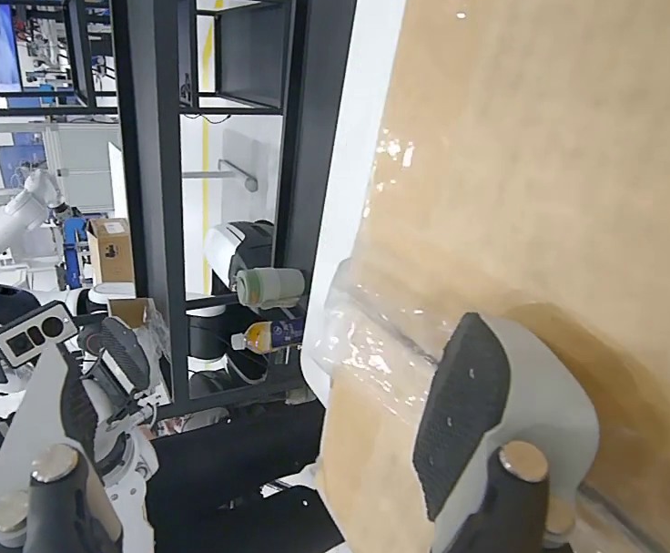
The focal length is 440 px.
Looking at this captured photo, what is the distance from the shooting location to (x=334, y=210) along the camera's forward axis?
50.4 centimetres

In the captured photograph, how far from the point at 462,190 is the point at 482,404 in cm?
6.0

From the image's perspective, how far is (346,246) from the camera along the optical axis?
49.7 cm

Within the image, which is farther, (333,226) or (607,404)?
(333,226)

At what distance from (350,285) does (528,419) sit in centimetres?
9.2

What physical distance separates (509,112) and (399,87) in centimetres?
3.8

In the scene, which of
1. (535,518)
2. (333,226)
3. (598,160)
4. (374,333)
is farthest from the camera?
(333,226)

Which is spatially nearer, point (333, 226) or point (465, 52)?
point (465, 52)

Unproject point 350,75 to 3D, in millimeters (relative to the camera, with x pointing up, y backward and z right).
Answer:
(198, -455, 15)

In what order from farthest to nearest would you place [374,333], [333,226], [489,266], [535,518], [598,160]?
[333,226] > [374,333] > [489,266] > [598,160] > [535,518]

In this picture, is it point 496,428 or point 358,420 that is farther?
point 358,420

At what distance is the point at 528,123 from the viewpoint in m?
0.10

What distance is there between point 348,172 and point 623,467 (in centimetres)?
41.1

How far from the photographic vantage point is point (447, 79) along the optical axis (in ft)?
0.40

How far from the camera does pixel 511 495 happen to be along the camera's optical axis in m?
0.07

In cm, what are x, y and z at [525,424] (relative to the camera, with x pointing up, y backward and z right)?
(-2.7, -7.9, 3.4)

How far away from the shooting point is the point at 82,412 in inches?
3.76

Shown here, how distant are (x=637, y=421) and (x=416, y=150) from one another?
0.09m

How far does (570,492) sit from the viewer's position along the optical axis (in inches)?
3.06

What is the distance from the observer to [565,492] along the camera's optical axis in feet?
0.26

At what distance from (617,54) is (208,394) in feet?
2.49

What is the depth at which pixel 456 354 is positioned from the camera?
9.6 cm

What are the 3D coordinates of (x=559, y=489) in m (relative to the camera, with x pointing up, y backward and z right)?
(-0.038, -0.078, 0.040)
